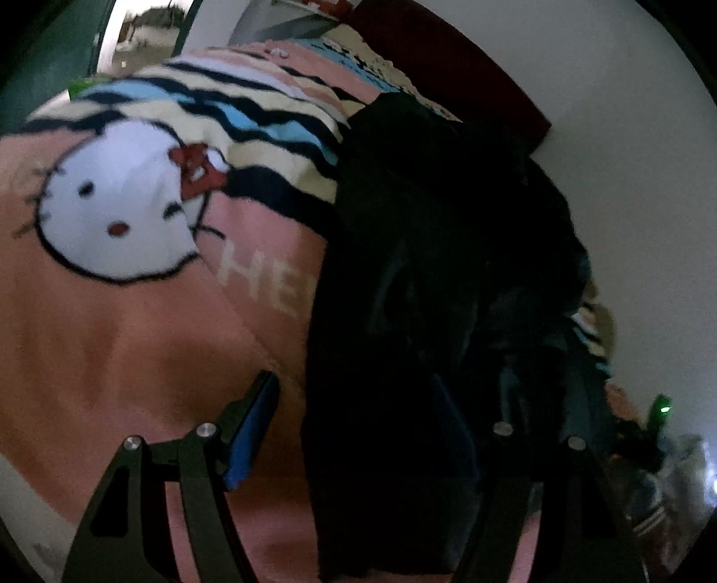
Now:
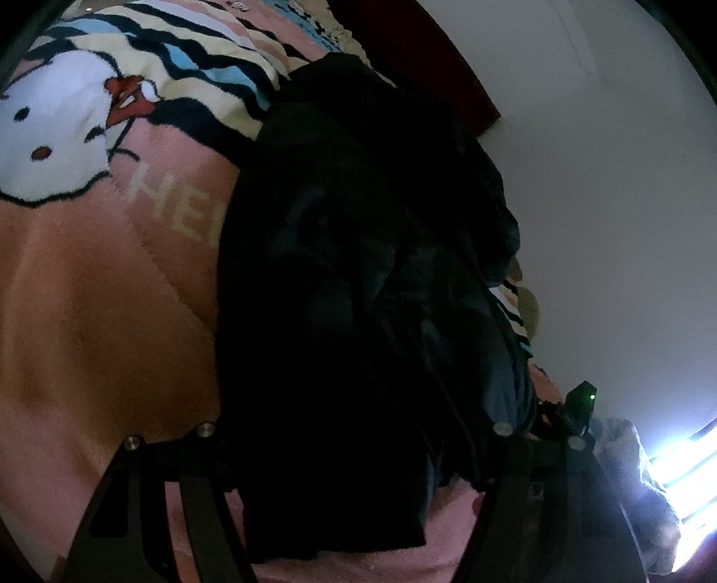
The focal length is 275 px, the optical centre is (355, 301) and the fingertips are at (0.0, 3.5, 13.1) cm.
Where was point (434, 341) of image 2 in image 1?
[514, 388]
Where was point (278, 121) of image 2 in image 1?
[351, 180]
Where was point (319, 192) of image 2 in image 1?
[404, 263]
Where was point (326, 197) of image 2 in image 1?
[410, 266]
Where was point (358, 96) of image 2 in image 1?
[419, 142]
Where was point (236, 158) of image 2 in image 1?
[320, 228]
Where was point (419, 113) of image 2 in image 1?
[479, 152]
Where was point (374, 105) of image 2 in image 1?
[436, 150]
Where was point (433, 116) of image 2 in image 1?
[493, 154]
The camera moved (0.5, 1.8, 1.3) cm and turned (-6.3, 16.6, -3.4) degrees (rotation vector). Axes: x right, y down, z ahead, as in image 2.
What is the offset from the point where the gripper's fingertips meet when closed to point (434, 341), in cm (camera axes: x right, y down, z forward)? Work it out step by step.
In image 1: (514, 388)
Lens distortion: too large to triangulate
Depth by eye ≈ 12.8 cm
Right of the camera ≈ 3.9 cm
Down from the camera ≈ 1.9 cm
From the fingertips = (right, down, depth) − fingertips = (3.9, 1.9, 12.8) − (0.0, 3.5, 13.1) = (3.9, -1.6, -0.3) cm
If I closed now, would that point be between the fingertips? maybe
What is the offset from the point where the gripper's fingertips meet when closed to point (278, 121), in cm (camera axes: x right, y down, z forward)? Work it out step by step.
In image 1: (351, 180)
Lens distortion: too large to triangulate
Depth by eye ≈ 16.7 cm
Right of the camera ≈ -5.7 cm
Down from the camera ≈ -13.4 cm
From the fingertips = (right, down, depth) − fingertips = (-5.7, -13.4, 16.7) − (0.0, 3.5, 13.1) = (-5.7, -16.9, 3.6) cm
If I closed now, would that point be between the fingertips? no
